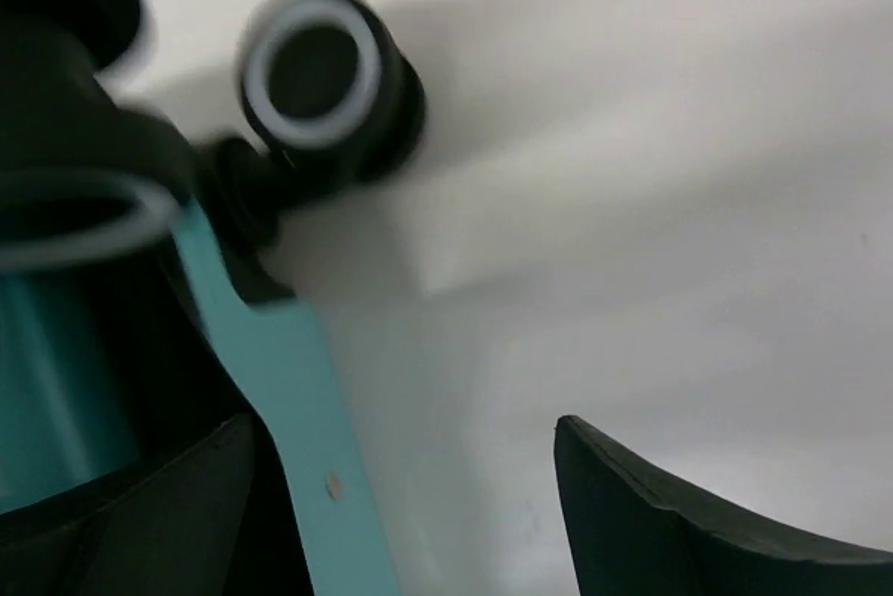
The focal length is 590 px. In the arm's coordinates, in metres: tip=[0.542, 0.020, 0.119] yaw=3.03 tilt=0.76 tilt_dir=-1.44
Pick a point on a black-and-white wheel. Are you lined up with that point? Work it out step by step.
Black-and-white wheel: at (314, 71)
Spot straight below the gripper: (467, 366)
Gap right in the picture: about -0.041 m
Gap up in the picture: about 0.102 m
Picture right, in the arm's axes = (cos(yaw), sin(yaw)) = (cos(3.03), sin(3.03)) = (-0.994, 0.111)
Picture up, in the arm's axes = (-sin(yaw), cos(yaw)) = (-0.111, -0.994)
Move = gap right * picture right + gap up * picture up = -0.041 * (-0.994, 0.111) + 0.102 * (-0.111, -0.994) = (0.029, -0.106) m
Goal = tip + move = (0.542, 0.020) + (0.029, -0.106) = (0.571, -0.086) m
Distance to move = sqrt(0.029^2 + (-0.106)^2) = 0.110 m
Lined up (within 0.02 m)? 0.110 >= 0.02, so no
